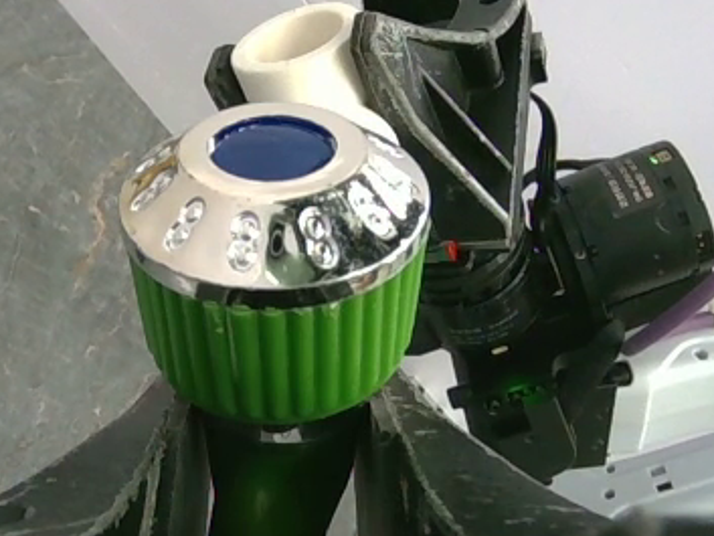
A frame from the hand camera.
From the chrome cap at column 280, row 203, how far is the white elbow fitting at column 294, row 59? 10.4 centimeters
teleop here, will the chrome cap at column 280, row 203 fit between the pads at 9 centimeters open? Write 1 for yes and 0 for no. 1
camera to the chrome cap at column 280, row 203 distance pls 9.1 centimeters
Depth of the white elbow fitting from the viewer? 18.7 centimeters
